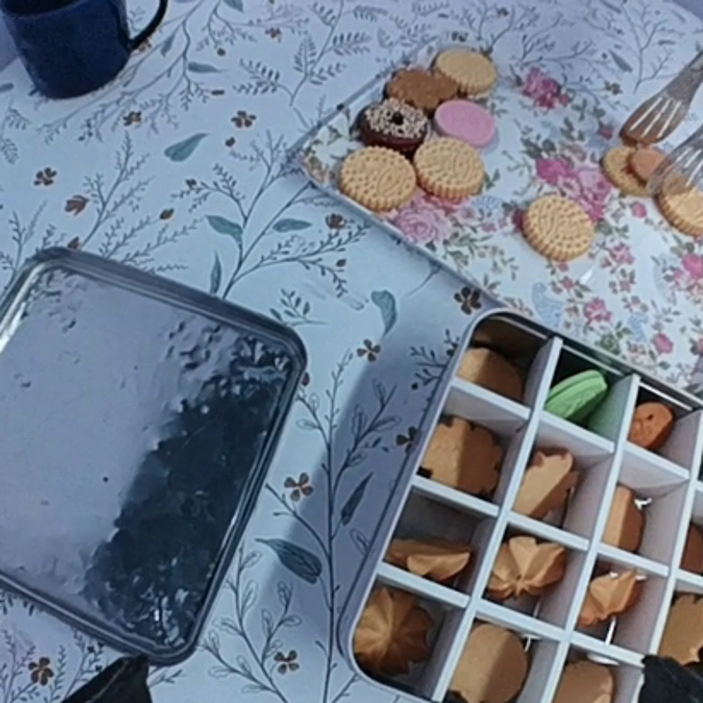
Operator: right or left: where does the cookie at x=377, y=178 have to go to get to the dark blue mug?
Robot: left
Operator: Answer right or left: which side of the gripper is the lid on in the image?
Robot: left
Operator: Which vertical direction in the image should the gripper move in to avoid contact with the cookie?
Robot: down
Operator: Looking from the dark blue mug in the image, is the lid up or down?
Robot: down
